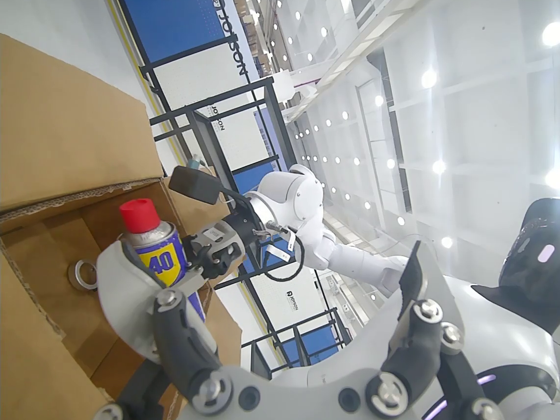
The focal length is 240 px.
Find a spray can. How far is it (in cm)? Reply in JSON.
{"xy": [155, 240], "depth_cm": 25.6}
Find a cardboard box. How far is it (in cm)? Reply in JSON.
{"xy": [88, 156], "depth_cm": 21.6}
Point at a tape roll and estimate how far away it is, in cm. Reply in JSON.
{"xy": [75, 276], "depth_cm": 31.9}
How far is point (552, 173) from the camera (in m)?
3.386
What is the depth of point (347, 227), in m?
7.806
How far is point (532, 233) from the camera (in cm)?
45.9
